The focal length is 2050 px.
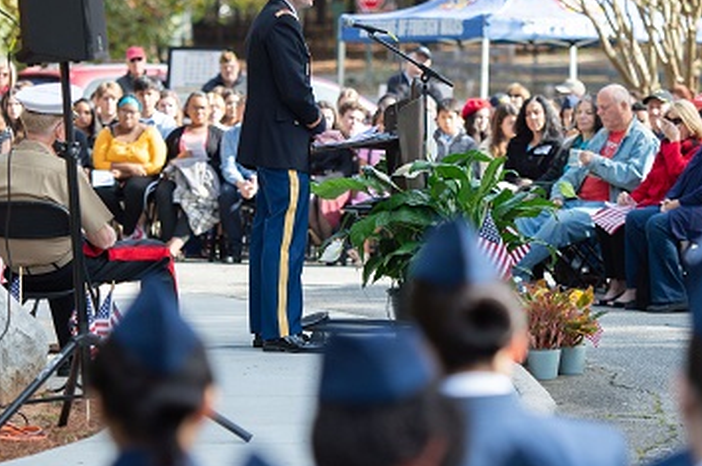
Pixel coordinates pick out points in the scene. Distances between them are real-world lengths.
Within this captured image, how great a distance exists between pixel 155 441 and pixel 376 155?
57.2 ft

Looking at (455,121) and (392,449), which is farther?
(455,121)

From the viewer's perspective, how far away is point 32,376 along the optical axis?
10596 millimetres

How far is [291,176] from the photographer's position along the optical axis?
1165 centimetres

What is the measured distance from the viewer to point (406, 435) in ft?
9.95

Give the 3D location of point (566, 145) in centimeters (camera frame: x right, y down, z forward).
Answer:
(194, -79, 1846)

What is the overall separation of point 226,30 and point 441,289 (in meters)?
63.3

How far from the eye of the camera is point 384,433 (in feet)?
9.93

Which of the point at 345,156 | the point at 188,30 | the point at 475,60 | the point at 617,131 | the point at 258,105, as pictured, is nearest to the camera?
the point at 258,105

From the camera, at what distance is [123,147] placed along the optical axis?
20.4m

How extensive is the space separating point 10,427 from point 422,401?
703 centimetres

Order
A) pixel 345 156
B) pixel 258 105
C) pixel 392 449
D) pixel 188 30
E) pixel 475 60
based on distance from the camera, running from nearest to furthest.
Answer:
pixel 392 449, pixel 258 105, pixel 345 156, pixel 475 60, pixel 188 30

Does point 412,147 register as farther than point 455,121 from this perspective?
No

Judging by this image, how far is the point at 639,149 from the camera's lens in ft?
55.1

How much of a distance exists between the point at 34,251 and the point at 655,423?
3.37 m

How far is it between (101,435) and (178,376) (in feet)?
20.2

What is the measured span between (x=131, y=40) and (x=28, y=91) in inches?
1417

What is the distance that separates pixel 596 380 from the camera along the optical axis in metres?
11.7

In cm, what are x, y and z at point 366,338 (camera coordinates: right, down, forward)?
(3, 17, 329)

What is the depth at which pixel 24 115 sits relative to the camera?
1111cm

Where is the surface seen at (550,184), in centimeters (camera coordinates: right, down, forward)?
(176, -43, 1808)

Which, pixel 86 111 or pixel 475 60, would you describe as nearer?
pixel 86 111

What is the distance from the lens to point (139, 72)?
2495 centimetres
